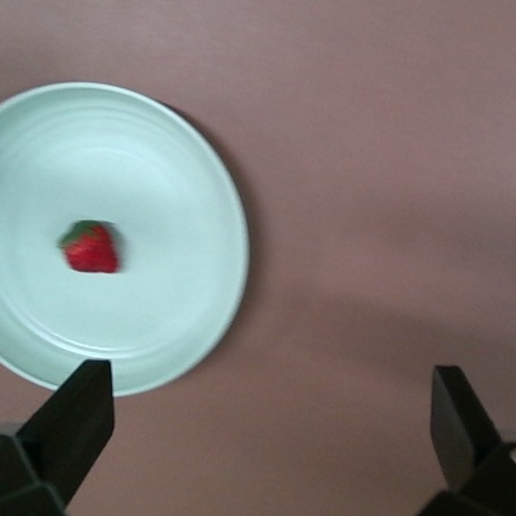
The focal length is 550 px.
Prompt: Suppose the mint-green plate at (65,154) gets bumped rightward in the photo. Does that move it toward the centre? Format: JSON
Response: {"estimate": "yes"}

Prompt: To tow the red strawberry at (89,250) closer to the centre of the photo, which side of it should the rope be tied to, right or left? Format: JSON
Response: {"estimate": "right"}

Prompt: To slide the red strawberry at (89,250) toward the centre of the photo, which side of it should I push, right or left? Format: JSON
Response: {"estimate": "left"}

